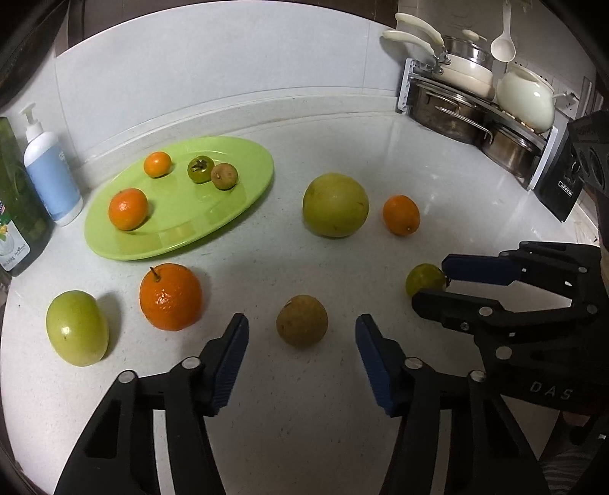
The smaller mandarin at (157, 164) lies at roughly 0.223 m from the camera.
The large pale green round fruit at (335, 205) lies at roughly 0.153 m from the camera.
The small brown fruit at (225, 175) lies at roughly 0.200 m from the camera.
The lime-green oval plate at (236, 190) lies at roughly 0.205 m from the camera.
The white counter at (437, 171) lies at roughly 0.285 m from the camera.
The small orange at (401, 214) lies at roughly 0.172 m from the camera.
